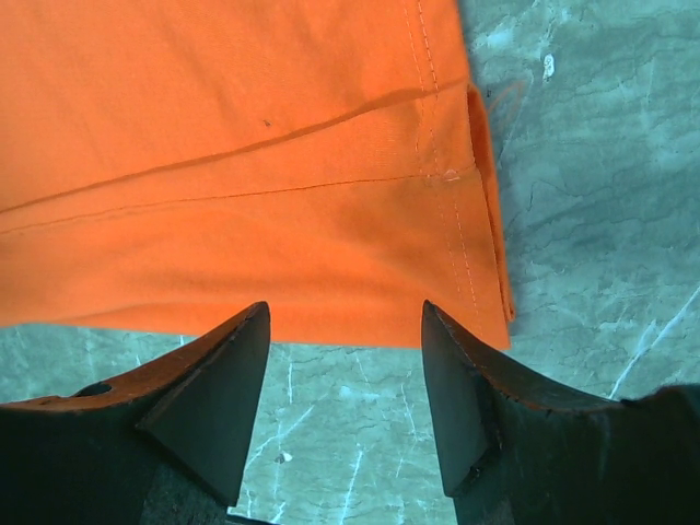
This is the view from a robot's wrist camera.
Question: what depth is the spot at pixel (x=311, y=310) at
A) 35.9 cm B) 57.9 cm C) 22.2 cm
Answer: C

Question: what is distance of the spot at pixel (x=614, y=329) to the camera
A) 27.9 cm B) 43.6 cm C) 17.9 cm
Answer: C

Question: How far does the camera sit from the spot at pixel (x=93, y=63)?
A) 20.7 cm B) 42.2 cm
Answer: A

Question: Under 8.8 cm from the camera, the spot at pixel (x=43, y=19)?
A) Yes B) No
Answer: B

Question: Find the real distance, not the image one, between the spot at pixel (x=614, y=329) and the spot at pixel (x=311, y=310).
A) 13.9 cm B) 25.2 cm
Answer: A

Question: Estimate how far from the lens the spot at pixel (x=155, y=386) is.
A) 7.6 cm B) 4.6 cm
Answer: A

